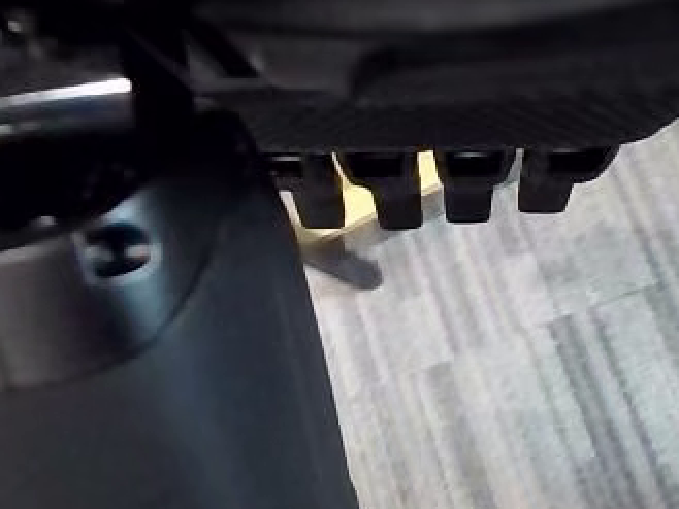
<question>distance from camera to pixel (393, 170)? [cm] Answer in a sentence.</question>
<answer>Pixel (393, 170) has a depth from the camera of 10.8 centimetres.</answer>
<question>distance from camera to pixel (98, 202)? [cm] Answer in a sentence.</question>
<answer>Pixel (98, 202) has a depth from the camera of 4.8 centimetres.</answer>
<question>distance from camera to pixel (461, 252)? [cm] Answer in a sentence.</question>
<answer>Pixel (461, 252) has a depth from the camera of 60.4 centimetres.</answer>
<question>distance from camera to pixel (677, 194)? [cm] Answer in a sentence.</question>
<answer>Pixel (677, 194) has a depth from the camera of 53.1 centimetres.</answer>
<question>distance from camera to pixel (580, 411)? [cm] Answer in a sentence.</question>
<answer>Pixel (580, 411) has a depth from the camera of 52.3 centimetres.</answer>
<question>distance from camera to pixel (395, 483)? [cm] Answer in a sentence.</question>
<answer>Pixel (395, 483) has a depth from the camera of 58.1 centimetres.</answer>
